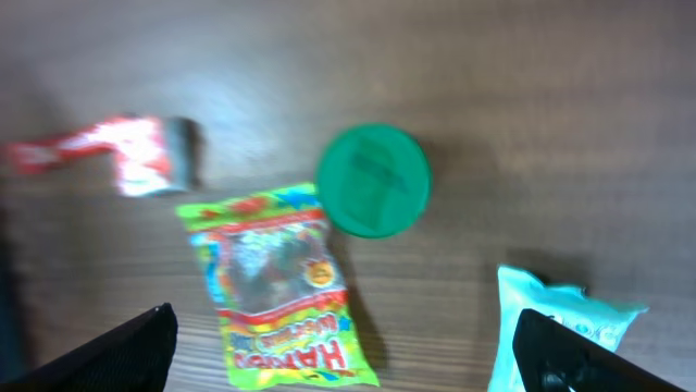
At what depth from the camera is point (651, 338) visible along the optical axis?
0.242 metres

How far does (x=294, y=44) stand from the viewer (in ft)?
0.950

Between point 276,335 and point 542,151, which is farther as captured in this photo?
point 276,335

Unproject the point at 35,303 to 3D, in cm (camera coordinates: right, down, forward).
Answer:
(-34.4, 12.1, 38.8)

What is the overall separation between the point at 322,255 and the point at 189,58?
0.697 ft

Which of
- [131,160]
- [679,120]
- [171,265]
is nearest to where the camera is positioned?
[679,120]

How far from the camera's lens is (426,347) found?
0.926 feet

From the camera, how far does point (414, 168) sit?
7.48 inches

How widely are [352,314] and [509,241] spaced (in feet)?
0.450

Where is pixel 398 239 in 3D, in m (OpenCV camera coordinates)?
(0.043, 0.035, 0.281)

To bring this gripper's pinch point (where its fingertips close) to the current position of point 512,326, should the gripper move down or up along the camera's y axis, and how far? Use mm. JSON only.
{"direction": "down", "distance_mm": 57}

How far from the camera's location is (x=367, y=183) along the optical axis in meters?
0.197

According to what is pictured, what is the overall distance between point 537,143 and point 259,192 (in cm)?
22.3

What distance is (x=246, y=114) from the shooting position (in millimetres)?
306

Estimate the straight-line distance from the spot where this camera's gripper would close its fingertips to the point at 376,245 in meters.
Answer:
0.193

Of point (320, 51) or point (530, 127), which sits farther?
point (320, 51)

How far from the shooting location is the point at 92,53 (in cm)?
34.1

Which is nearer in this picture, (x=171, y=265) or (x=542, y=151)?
(x=542, y=151)

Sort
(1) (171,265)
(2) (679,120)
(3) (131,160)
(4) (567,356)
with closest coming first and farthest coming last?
(4) (567,356), (2) (679,120), (3) (131,160), (1) (171,265)

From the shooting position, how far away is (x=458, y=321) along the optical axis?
0.274 m

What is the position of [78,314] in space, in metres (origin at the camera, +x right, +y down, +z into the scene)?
(-0.284, 0.128, 0.373)

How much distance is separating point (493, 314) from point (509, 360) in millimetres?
33

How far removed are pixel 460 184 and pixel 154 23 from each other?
1.005 ft

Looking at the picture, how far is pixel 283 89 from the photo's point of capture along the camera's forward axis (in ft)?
0.968

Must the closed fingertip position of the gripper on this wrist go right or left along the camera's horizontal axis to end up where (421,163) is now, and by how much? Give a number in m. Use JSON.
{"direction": "right", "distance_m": 0.041}

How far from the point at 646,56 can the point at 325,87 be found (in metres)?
0.221

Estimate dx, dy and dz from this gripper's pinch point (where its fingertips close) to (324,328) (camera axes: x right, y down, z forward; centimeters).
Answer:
(-1.6, 7.0, 18.3)
